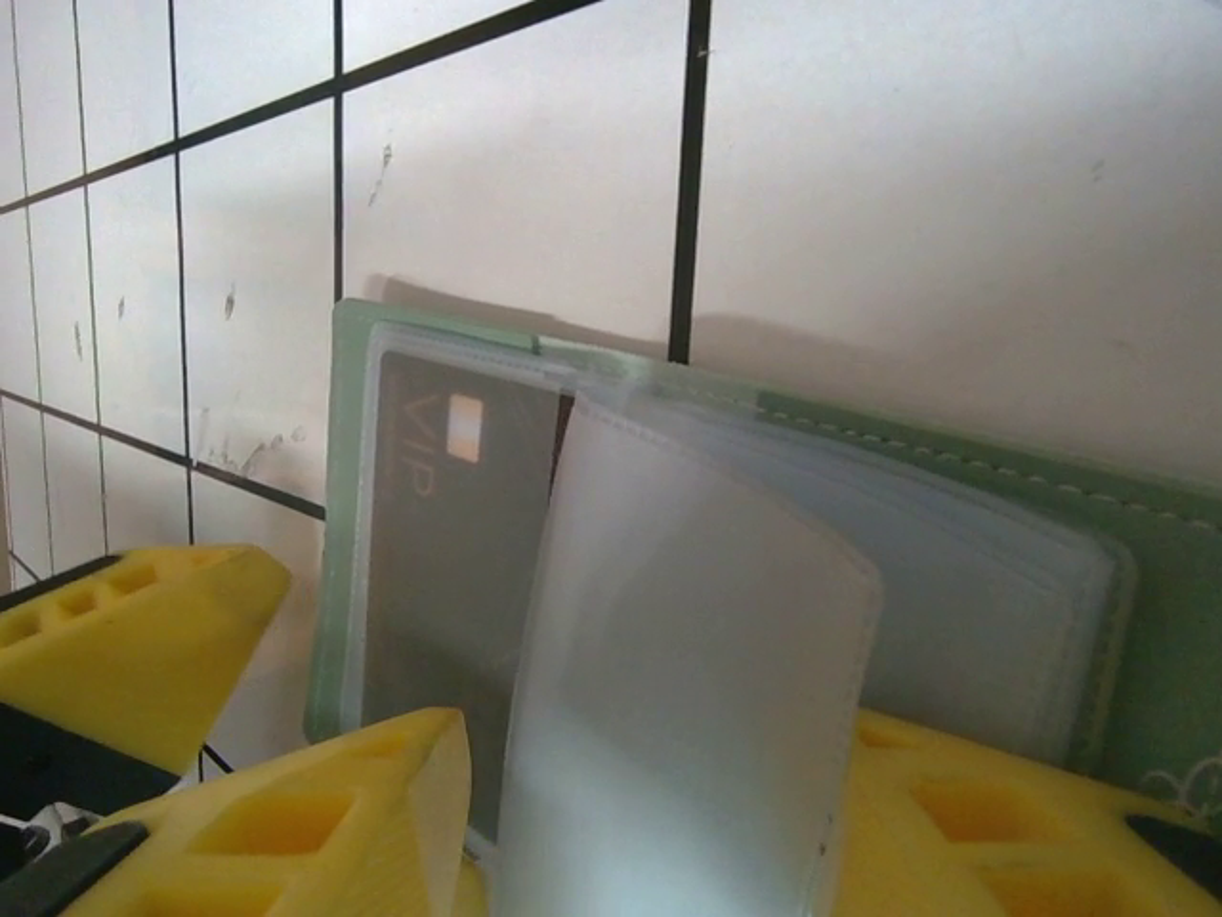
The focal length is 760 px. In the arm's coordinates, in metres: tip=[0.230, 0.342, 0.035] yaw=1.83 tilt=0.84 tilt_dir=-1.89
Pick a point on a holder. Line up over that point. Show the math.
Holder: pixel (1146, 575)
Spot straight below the gripper: (670, 725)
Gap right in the image ≈ 0.050 m
Gap up in the image ≈ 0.023 m
Image right, in the arm's axes = (cos(yaw), sin(yaw)) = (cos(1.83), sin(1.83)) = (-0.256, 0.967)
Image up, in the arm's axes = (-sin(yaw), cos(yaw)) = (-0.967, -0.256)
Move = gap right × image right + gap up × image up = 0.050 × (-0.256, 0.967) + 0.023 × (-0.967, -0.256) = (-0.035, 0.042) m
Goal = tip + move = (0.230, 0.342) + (-0.035, 0.042) = (0.195, 0.384) m
Length of the move = √((-0.035)² + 0.042²) = 0.055 m
Lined up before moving (within 0.02 m)? 0.055 ≥ 0.02, so no
